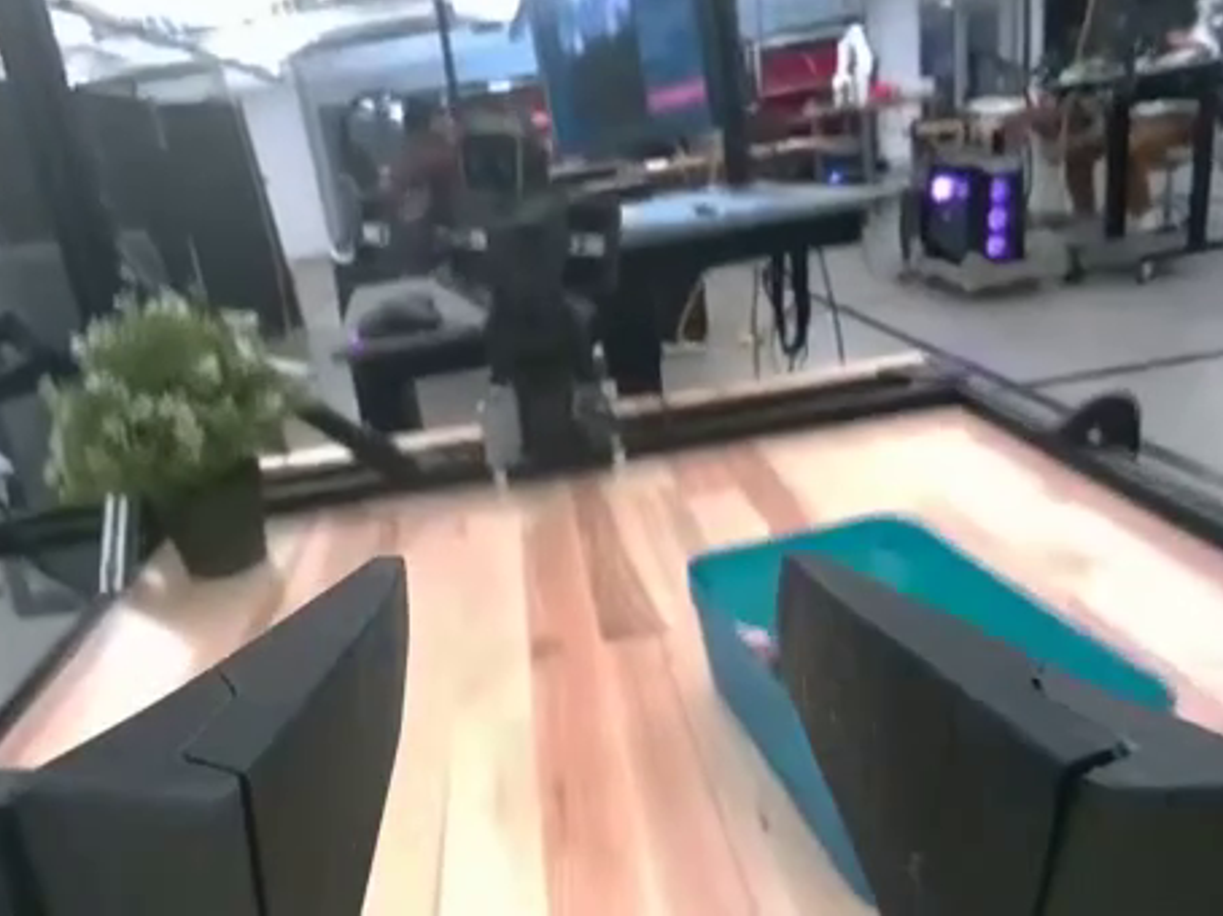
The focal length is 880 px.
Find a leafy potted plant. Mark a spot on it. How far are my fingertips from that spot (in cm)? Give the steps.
Where the fingertips would meet: at (596, 586), depth ≈ 10.9 cm
Leafy potted plant: at (171, 408), depth ≈ 59.9 cm
Ahead = object depth − fingertip depth = 59.9 − 10.9 = 49.0 cm
Right of the fingertips ≈ -24.4 cm
Down from the fingertips ≈ -3.9 cm
Total distance = √(ahead² + right² + down²) = √(49.0² + (-24.4)² + (-3.9)²) = 54.9 cm
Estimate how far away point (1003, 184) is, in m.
4.502
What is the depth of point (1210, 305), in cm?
374.7
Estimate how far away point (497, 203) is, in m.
0.602
